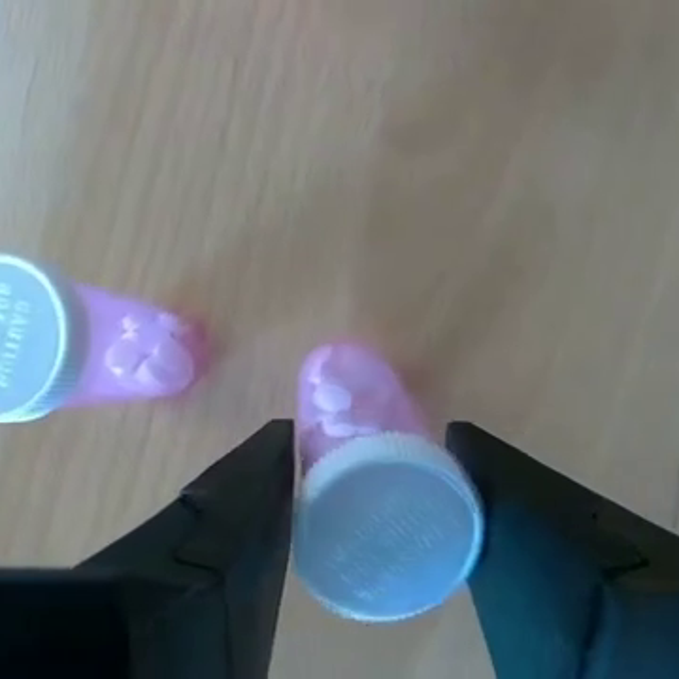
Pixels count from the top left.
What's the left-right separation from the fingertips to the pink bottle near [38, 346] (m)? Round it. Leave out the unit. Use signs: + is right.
-0.05
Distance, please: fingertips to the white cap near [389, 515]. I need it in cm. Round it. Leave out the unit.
3
